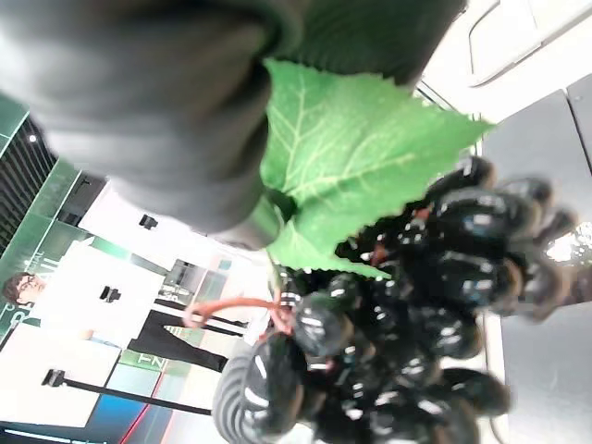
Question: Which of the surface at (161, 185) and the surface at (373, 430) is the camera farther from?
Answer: The surface at (373, 430)

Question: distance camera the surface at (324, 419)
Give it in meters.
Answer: 0.11 m

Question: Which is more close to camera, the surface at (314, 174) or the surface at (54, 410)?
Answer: The surface at (314, 174)

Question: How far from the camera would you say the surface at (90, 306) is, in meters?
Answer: 1.07 m

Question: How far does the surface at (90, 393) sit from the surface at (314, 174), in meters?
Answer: 1.20 m

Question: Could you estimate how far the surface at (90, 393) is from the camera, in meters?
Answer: 0.95 m

